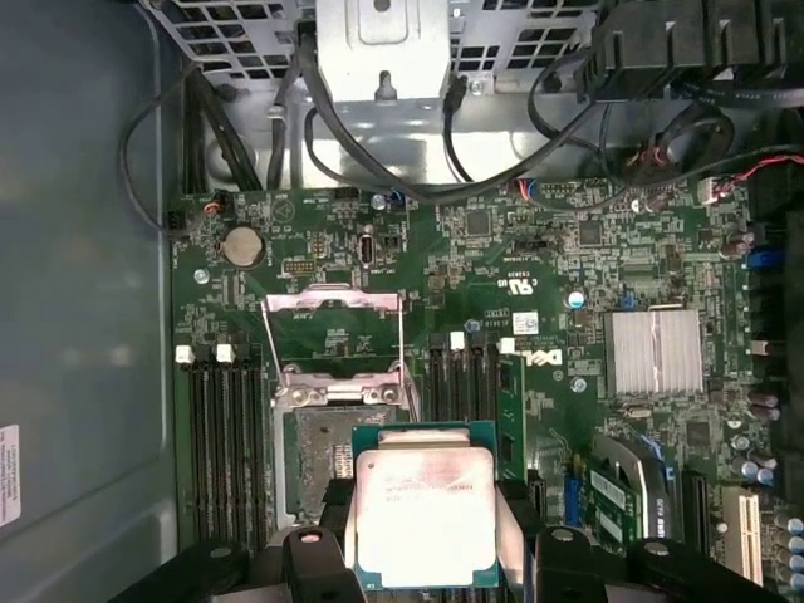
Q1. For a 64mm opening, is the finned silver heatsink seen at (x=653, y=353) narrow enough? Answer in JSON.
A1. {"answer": true}

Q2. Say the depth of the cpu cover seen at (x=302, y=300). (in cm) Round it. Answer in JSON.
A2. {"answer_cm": 26}

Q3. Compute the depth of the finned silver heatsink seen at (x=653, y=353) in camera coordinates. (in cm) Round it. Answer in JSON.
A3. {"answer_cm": 25}

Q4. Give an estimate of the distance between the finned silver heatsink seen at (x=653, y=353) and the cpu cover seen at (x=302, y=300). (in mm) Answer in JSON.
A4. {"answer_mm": 179}

